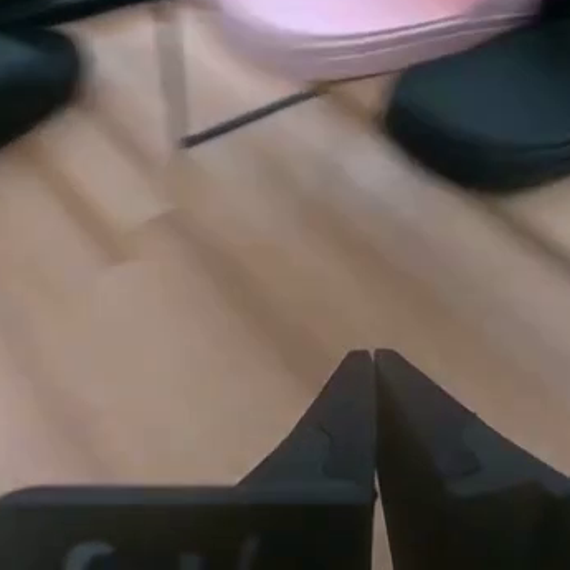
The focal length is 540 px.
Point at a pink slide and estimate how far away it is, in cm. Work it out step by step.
Location: (331, 27)
Opposite edges: (222, 28), (508, 28)
Size in pixels = 508 - 222 = 286 px
True size ≈ 15.5 cm
Distance = focal length × true size / size in pixels = 540 × 15.5 / 286 = 29.3 cm
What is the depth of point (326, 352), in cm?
35.0
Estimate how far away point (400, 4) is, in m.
0.291
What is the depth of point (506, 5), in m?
0.288
